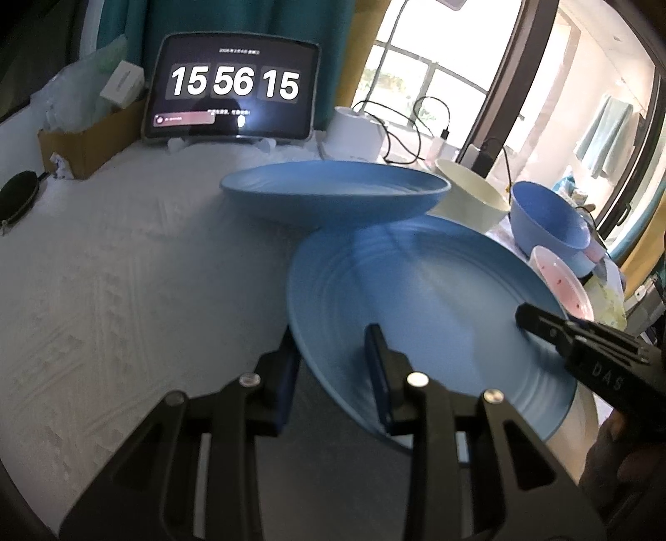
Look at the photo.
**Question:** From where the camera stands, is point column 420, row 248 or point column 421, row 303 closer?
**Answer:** point column 421, row 303

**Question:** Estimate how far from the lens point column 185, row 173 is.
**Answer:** 24 cm

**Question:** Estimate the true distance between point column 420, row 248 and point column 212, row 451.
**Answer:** 19 cm

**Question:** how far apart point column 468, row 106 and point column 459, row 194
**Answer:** 207 cm

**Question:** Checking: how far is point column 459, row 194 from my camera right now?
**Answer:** 25 cm

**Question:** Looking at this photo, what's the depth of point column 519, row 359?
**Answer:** 12 cm

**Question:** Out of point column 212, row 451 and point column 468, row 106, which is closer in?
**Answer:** point column 212, row 451

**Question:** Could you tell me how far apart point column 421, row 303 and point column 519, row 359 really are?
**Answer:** 8 cm

